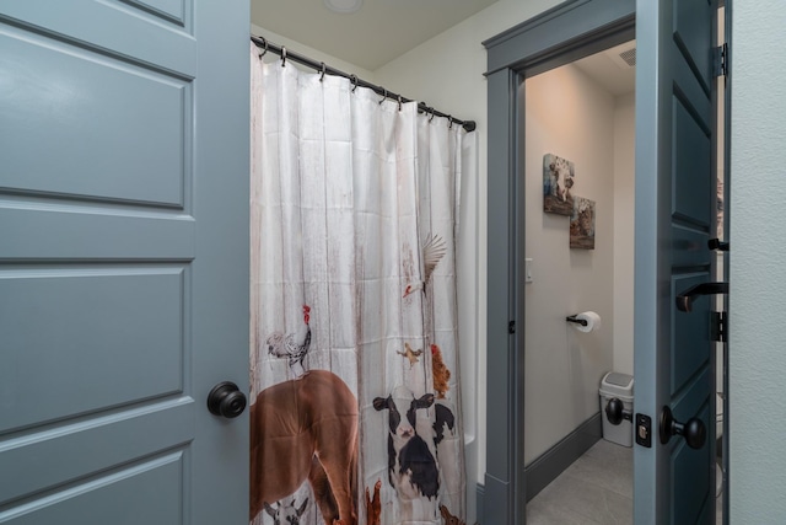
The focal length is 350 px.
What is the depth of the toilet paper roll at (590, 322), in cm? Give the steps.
Endpoints: (575, 318), (601, 318)
Real span ≈ 16.6 cm
Span in the image = 601 − 575 = 26 px
Depth = focal length × real span ÷ span in the image = 350 × 16.6 ÷ 26 = 223.5 cm
